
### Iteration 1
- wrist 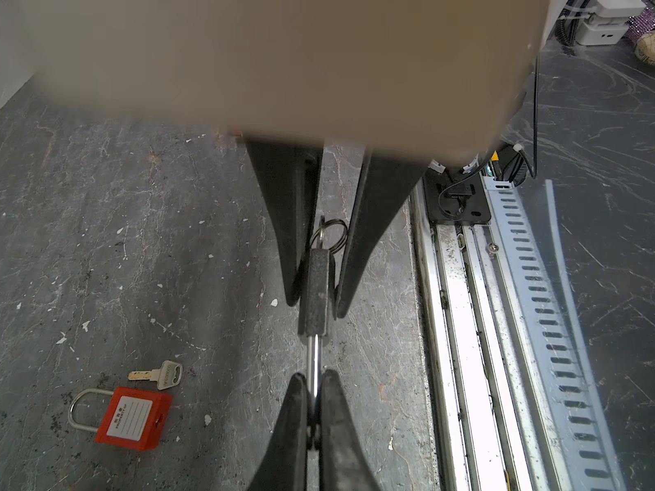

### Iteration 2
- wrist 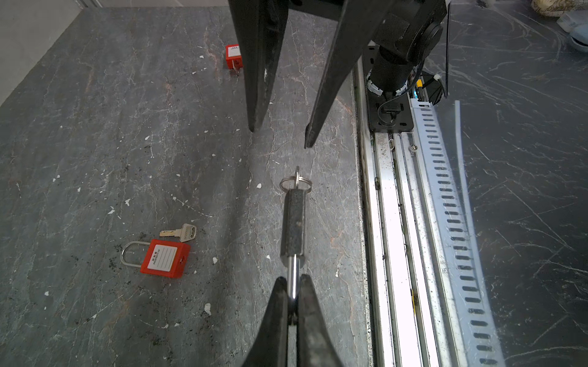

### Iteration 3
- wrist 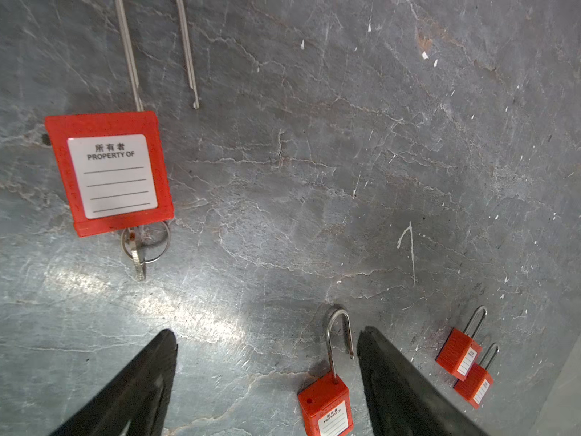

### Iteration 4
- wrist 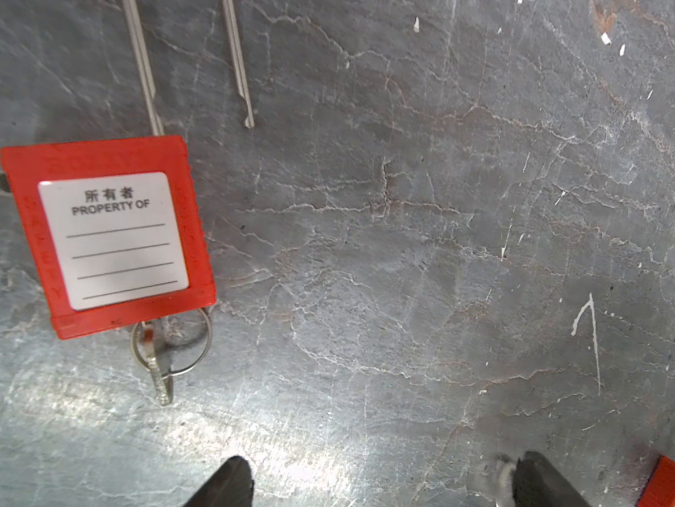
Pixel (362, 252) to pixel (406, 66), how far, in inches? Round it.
3 inches.
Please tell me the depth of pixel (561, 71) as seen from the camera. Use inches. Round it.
7 inches.
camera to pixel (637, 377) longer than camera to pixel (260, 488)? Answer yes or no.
Yes.
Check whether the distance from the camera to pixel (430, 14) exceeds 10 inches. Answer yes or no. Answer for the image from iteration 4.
No.
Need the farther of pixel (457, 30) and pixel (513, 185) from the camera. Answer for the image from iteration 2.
Pixel (457, 30).
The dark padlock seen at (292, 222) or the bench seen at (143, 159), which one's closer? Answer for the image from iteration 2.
The dark padlock.
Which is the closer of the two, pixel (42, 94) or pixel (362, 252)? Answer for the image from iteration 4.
Pixel (42, 94).
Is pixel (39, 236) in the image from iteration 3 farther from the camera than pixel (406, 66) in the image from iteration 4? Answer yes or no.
No.
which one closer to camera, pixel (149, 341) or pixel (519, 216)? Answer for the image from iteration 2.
Pixel (149, 341).
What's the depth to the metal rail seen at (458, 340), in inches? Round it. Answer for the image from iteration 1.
11 inches.
